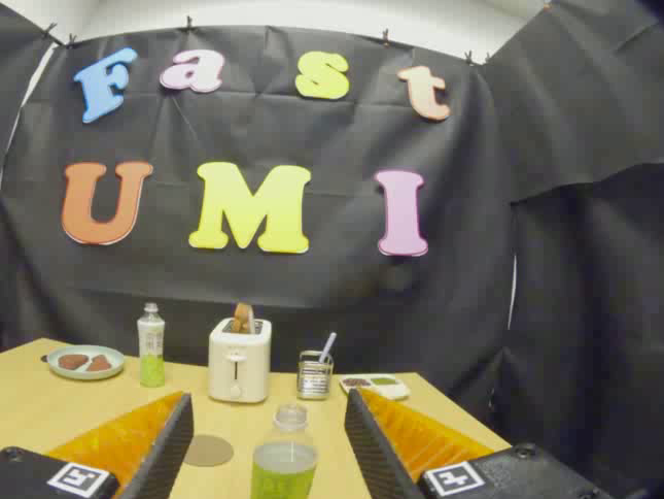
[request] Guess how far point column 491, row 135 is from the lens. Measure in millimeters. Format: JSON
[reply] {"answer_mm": 1037}
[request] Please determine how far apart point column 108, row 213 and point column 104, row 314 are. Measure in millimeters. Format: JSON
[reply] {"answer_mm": 343}
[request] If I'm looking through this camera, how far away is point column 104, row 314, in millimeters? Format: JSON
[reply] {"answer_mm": 762}
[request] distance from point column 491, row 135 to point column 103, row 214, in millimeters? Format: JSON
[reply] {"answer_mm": 1325}
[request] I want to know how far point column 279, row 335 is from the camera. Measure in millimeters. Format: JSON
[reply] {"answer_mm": 860}
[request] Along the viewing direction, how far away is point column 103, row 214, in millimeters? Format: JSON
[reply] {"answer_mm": 799}
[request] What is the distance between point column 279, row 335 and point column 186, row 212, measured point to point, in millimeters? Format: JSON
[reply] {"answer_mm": 466}
